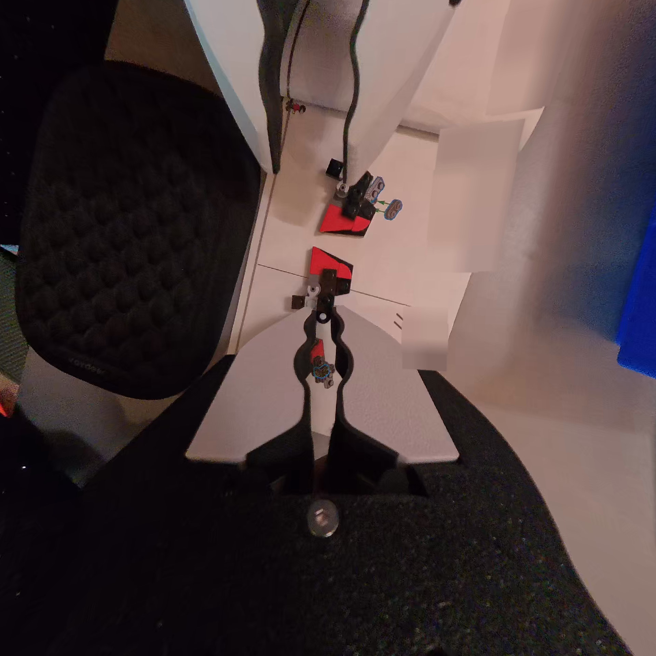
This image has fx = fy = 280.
How much distance separates the camera from the spot at [154, 320]?
0.158 m
Estimate the distance that separates the spot at [340, 563] and the spot at [396, 241].
0.146 m
So how far away from us is the spot at [340, 563] in this picture?
0.044 m
Along the viewing direction, how far away is the spot at [396, 241]?
0.156 m
